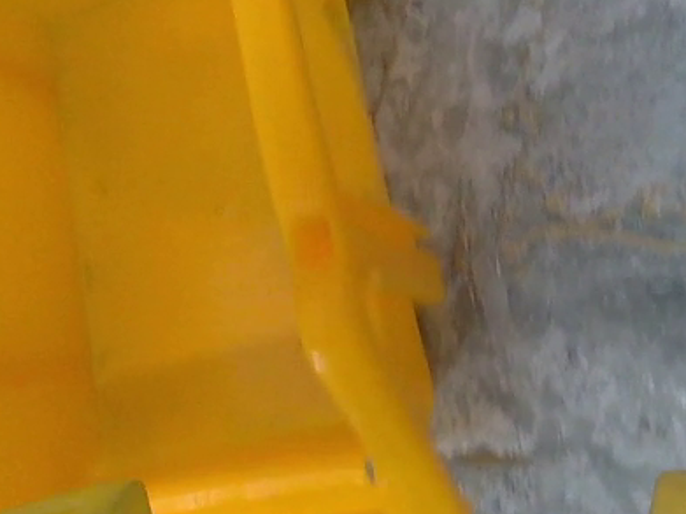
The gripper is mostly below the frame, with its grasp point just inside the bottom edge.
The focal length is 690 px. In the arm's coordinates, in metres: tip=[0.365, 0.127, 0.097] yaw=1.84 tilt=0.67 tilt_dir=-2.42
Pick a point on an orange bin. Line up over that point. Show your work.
Orange bin: pixel (123, 257)
Where the gripper would land: (507, 439)
Offset right in the picture ≈ -0.112 m
Offset up in the picture ≈ 0.052 m
Picture right, in the arm's axes = (cos(yaw), sin(yaw)) = (cos(1.84), sin(1.84)) = (-0.266, 0.964)
Picture up, in the arm's axes = (-sin(yaw), cos(yaw)) = (-0.964, -0.266)
Move = offset right * picture right + offset up * picture up = -0.112 * (-0.266, 0.964) + 0.052 * (-0.964, -0.266) = (-0.020, -0.122) m
Target = tip + move = (0.365, 0.127) + (-0.020, -0.122) = (0.345, 0.005) m
Distance to move = sqrt((-0.020)^2 + (-0.122)^2) = 0.124 m
Lined up to begin with (within 0.02 m)? 0.124 >= 0.02, so no
